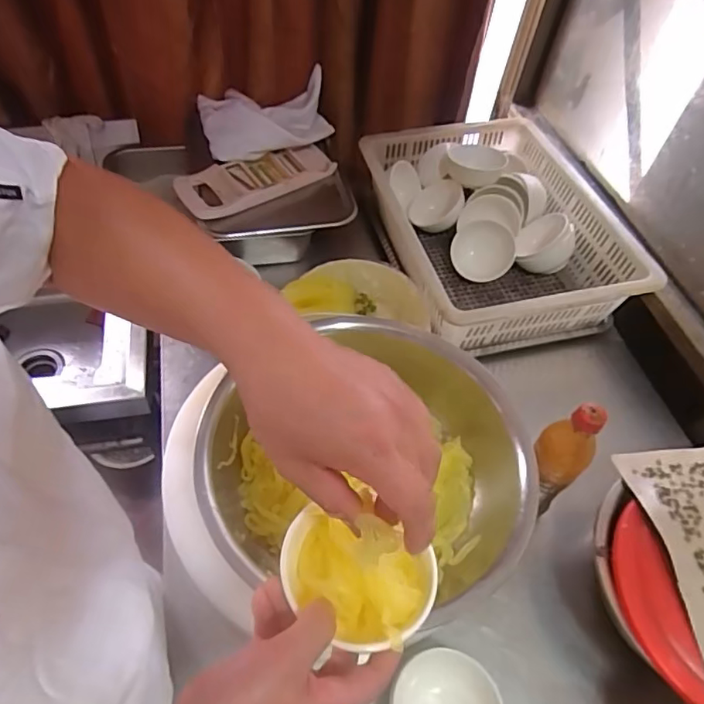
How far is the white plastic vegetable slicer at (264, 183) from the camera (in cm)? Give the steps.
Edges: (182, 205), (325, 153)
Physical size: about 28.7 cm
Apparent size = sqrt((325 - 182)^2 + (205 - 153)^2) = 152 px
Focal length: about 540 px
Depth = focal length * physical size / apparent size = 540 * 28.7 / 152 = 102.0 cm
